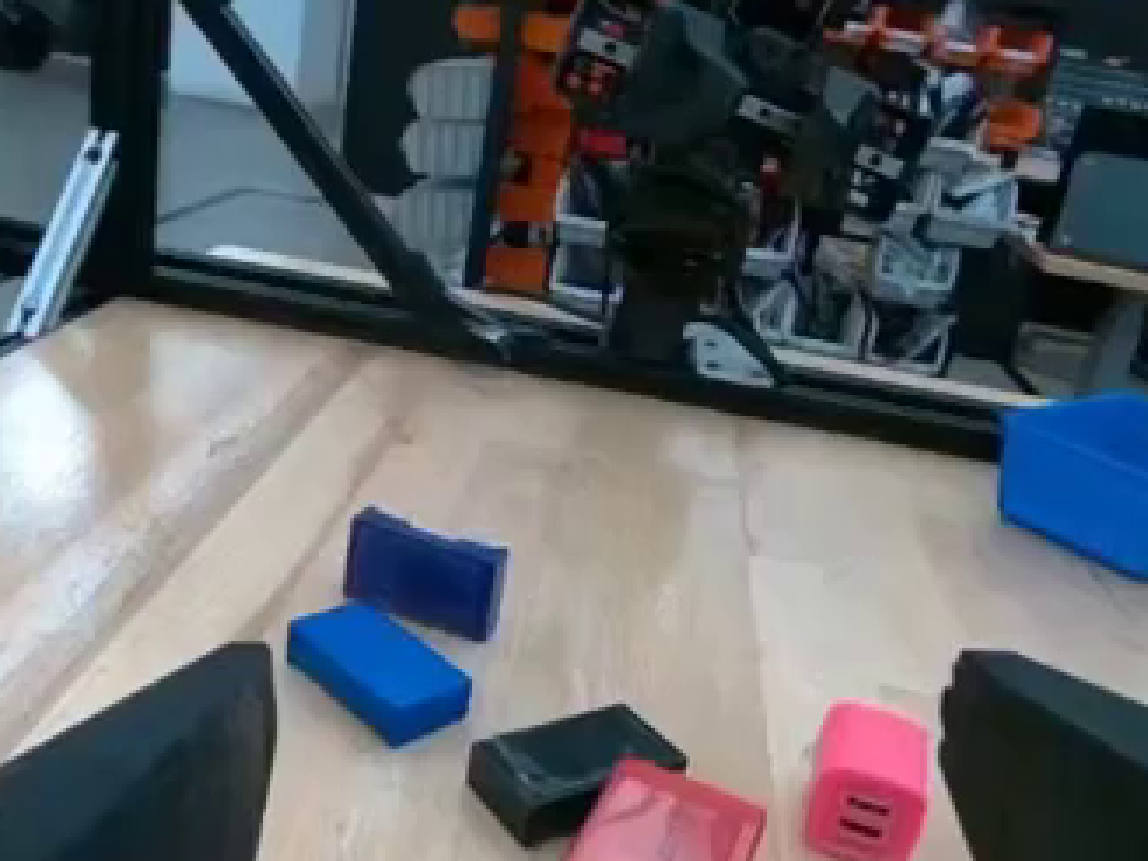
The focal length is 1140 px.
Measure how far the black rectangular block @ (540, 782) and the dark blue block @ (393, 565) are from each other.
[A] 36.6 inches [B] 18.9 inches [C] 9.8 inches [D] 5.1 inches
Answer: [D]
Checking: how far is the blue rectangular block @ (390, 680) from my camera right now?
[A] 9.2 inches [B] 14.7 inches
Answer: [B]
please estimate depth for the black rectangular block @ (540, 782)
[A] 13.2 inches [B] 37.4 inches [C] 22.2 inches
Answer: [A]
